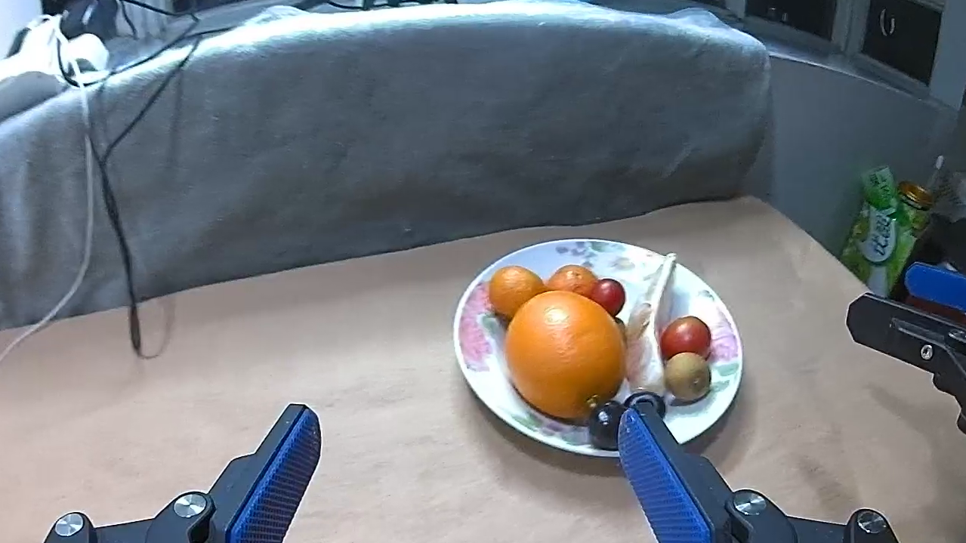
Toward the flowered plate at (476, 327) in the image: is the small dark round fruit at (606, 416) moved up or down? up
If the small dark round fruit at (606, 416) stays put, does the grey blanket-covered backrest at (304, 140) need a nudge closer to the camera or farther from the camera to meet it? closer
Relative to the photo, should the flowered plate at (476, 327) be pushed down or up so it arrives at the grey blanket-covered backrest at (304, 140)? up
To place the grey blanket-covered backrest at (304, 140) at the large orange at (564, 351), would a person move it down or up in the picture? down
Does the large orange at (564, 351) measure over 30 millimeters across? yes
